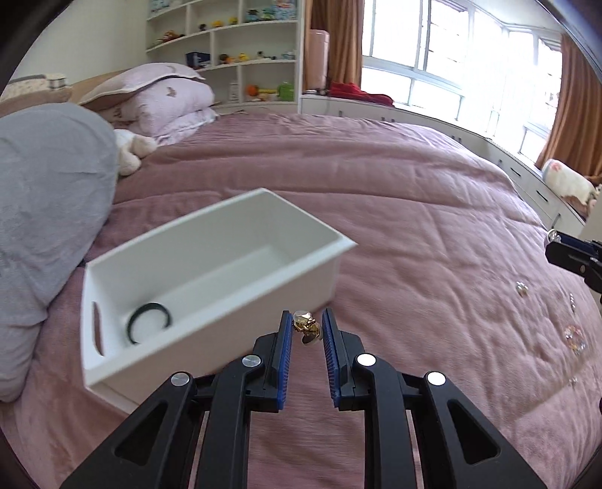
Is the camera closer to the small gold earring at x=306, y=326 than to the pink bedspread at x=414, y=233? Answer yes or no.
Yes.
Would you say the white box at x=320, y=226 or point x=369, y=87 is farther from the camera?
point x=369, y=87
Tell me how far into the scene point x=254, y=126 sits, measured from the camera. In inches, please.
38.0
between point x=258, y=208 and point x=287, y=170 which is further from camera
point x=287, y=170
